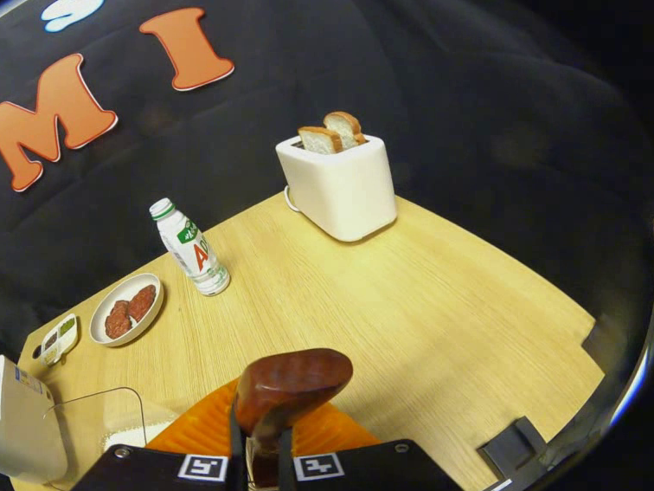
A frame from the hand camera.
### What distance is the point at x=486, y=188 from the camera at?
689 millimeters.

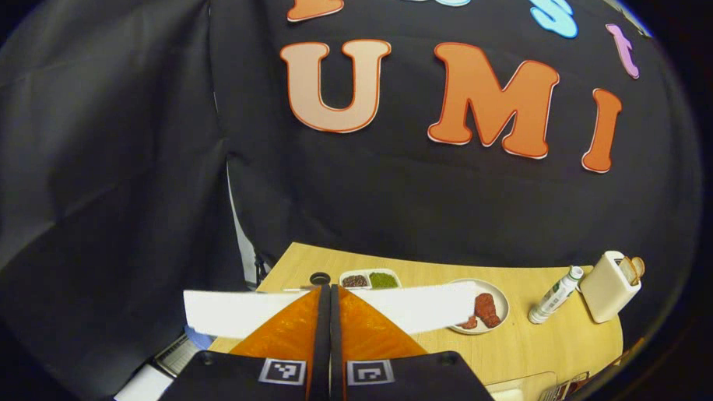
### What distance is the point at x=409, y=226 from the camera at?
787 millimeters.

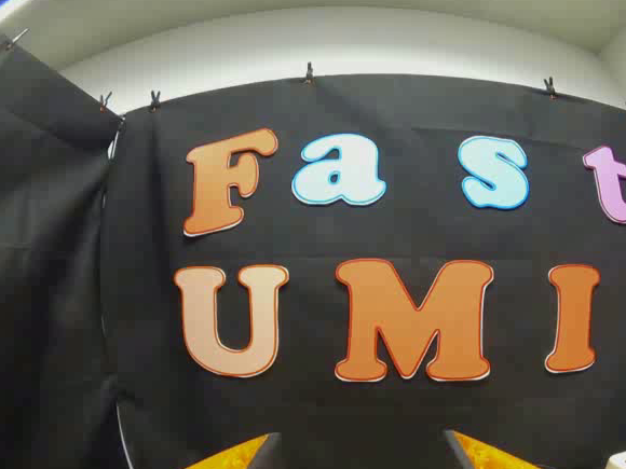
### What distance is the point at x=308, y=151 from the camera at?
920 millimeters.

